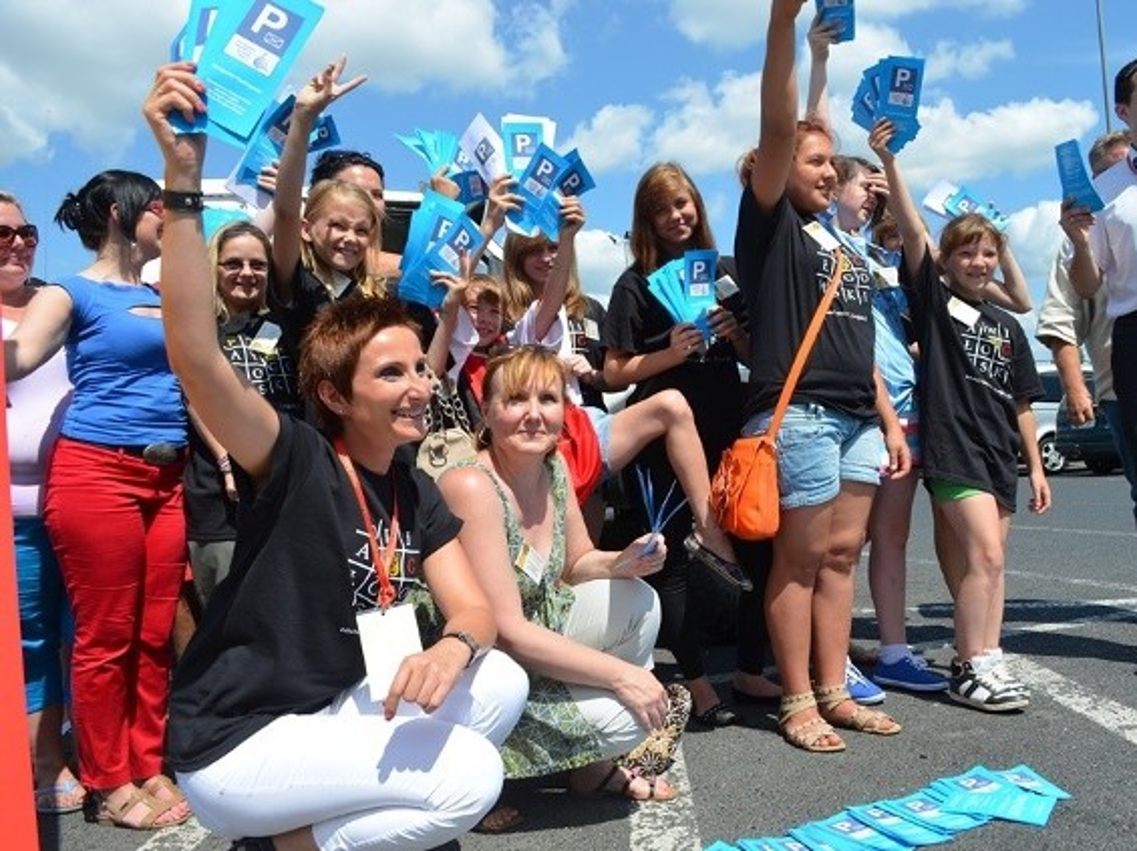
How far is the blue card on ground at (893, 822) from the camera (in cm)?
293.8
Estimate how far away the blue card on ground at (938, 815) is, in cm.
302.3
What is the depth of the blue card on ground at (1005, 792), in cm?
310.4
